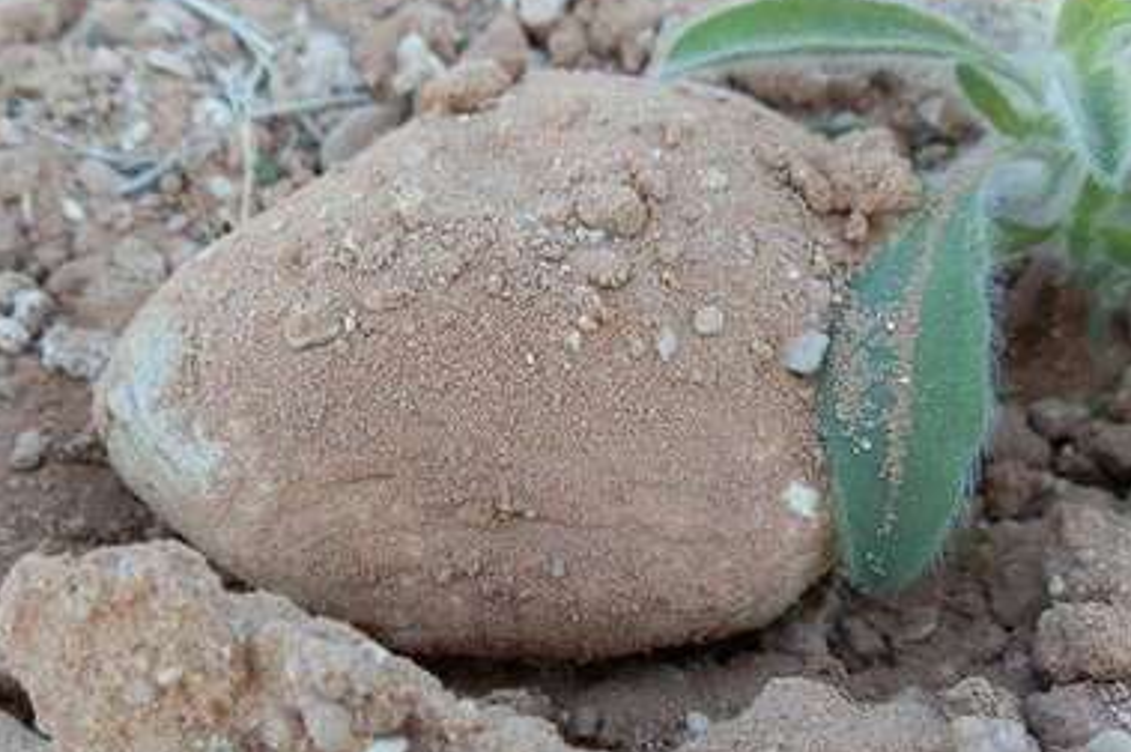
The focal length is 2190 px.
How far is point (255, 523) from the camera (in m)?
0.251
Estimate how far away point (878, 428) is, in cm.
25.7
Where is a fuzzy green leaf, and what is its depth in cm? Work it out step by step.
Position in the image: (908, 395)
Endpoints: (878, 589), (965, 192)
Size in pixels = √((965 - 878)² + (589 - 192)²) = 406 px
Actual size ≈ 4.8 cm
Distance = focal length · actual size / size in pixels = 2190 · 4.8 / 406 = 25.9 cm
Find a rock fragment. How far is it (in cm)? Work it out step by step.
Position in the image: (505, 347)
Endpoints: (111, 449), (822, 323)
Size in pixels = √((822 - 111)² + (449 - 323)²) = 722 px
Actual size ≈ 8.3 cm
Distance = focal length · actual size / size in pixels = 2190 · 8.3 / 722 = 25.2 cm
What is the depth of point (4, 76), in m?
0.316
